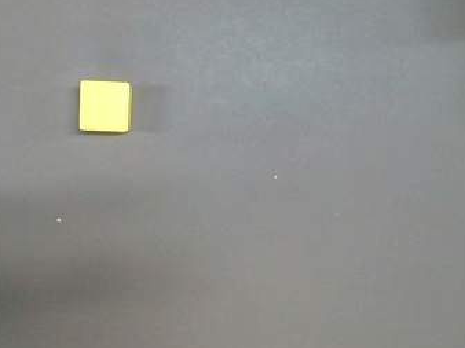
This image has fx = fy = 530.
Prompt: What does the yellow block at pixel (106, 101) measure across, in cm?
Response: 5.1

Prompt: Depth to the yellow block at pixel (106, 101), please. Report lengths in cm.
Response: 52.6

